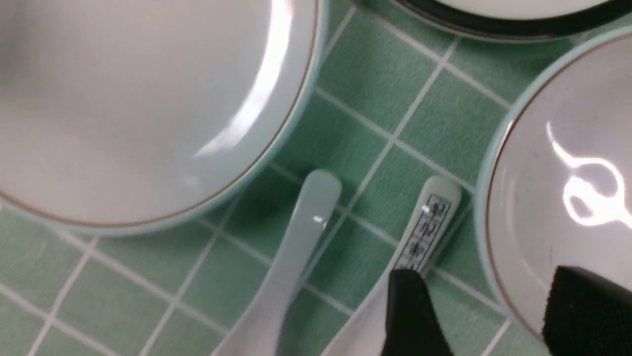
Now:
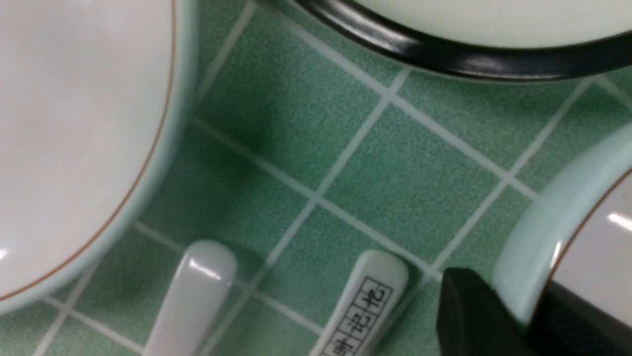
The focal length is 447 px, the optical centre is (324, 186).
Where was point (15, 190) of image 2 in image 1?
[194, 137]
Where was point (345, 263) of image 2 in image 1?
[415, 188]
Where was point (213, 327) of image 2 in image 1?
[320, 240]
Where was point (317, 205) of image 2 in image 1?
[393, 145]
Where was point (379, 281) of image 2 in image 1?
[441, 197]
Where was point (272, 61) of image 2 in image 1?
[363, 44]
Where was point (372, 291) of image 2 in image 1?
[436, 205]
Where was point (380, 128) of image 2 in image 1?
[437, 87]
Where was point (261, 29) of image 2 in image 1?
[355, 23]
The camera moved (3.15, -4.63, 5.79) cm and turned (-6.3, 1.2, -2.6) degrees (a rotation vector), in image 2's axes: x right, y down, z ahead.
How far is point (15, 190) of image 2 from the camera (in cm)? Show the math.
Same point in image 1: (194, 137)
Lens distortion: small
With the camera's turn undone = (194, 137) rotated by (6.3, -1.2, 2.6) degrees = (185, 80)
Shift in x = 185 − 15 = 170 px
Pixels from centre = 185 − 324 = -139 px
Depth = (focal length × move right − pixels from centre × move ahead) ÷ shift = (447 × 3.15 − (-139) × 5.79) ÷ 170 = (1408.05 − (-804.81)) ÷ 170 = 2212.86 ÷ 170 = 13.0 cm
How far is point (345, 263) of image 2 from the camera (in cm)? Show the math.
Same point in image 1: (415, 188)
Lens distortion: small
With the camera's turn undone = (415, 188) rotated by (6.3, -1.2, 2.6) degrees = (407, 143)
Shift in y = 143 − 263 = -120 px
Pixels from centre = 143 − 186 = -43 px
Depth = (focal length × move down − pixels from centre × move ahead) ÷ shift = (447 × (-4.63) − (-43) × 5.79) ÷ (-120) = (-2069.61 − (-248.97)) ÷ (-120) = -1820.64 ÷ (-120) = 15.2 cm
